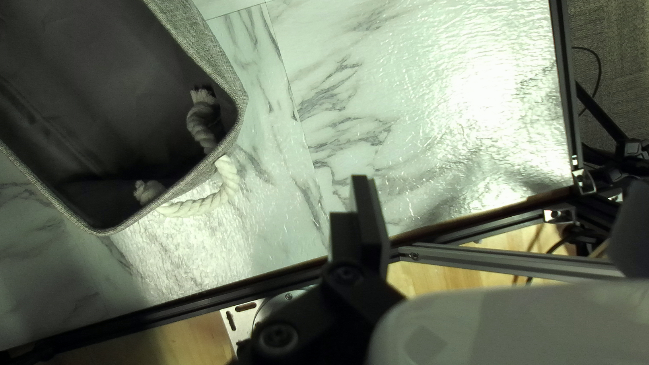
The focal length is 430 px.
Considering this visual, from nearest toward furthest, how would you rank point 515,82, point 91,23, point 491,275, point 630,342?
1. point 630,342
2. point 91,23
3. point 515,82
4. point 491,275

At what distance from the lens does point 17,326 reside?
537 mm

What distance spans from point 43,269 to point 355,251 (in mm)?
550

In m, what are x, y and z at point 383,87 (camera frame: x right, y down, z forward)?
(0.069, -0.112, 0.509)

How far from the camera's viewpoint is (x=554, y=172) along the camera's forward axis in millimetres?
550

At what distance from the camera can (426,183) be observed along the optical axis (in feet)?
1.77

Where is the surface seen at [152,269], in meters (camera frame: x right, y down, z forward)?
(-0.219, 0.110, 0.535)

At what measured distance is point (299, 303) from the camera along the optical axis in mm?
100

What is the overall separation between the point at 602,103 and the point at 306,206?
139.0 centimetres

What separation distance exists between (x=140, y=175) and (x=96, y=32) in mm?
162

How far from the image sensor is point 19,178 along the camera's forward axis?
1.621ft

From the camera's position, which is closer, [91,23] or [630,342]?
[630,342]

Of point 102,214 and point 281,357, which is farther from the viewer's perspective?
point 102,214

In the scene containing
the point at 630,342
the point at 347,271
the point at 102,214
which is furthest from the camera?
the point at 102,214

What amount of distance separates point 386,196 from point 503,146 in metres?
0.16

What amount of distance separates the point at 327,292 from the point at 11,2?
529mm

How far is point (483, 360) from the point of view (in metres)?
0.07

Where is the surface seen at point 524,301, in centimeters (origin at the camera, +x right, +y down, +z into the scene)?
(3.5, 2.1, 7.5)

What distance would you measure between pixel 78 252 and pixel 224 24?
0.33 meters

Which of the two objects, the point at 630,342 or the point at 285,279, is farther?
the point at 285,279

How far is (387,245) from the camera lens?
0.362ft

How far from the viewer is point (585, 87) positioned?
4.825 ft

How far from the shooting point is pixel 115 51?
470mm
